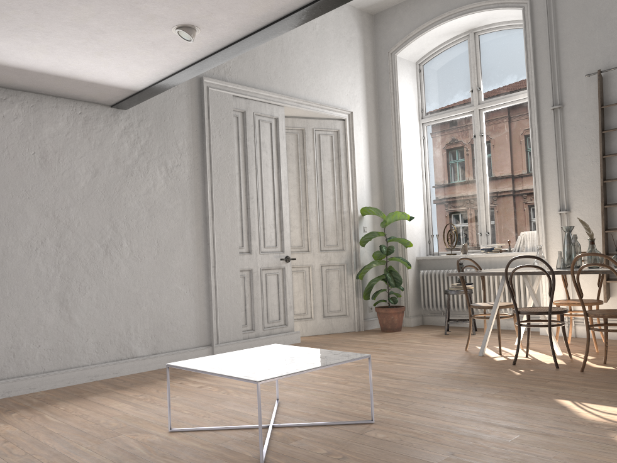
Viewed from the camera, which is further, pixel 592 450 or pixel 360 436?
pixel 360 436

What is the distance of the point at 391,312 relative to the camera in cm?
703

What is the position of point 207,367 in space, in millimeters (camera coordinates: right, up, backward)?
(-562, -752, -3085)

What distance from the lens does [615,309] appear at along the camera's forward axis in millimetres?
4488

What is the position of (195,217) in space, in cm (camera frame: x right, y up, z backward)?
(-116, 14, -569)

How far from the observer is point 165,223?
5.45 meters

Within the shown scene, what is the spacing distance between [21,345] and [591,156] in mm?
5756

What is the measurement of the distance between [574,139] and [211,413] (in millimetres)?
4799

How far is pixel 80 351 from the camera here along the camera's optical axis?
15.7 ft

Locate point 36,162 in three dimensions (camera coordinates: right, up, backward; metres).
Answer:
(-2.27, 0.57, -4.64)

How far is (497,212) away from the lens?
721 centimetres

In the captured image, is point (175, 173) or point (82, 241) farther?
point (175, 173)

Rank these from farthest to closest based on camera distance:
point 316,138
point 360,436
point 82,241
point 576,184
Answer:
1. point 316,138
2. point 576,184
3. point 82,241
4. point 360,436

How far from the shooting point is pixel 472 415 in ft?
10.8

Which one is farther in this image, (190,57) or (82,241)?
(82,241)

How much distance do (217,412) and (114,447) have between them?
76 centimetres

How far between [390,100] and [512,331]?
3444mm

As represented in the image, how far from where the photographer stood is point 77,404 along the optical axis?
399 cm

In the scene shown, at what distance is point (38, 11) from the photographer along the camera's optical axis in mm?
3216

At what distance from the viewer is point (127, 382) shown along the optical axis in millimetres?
4714

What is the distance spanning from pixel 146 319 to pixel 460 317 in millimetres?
4094

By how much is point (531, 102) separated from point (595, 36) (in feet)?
2.92

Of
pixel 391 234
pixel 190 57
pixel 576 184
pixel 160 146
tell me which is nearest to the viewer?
pixel 190 57
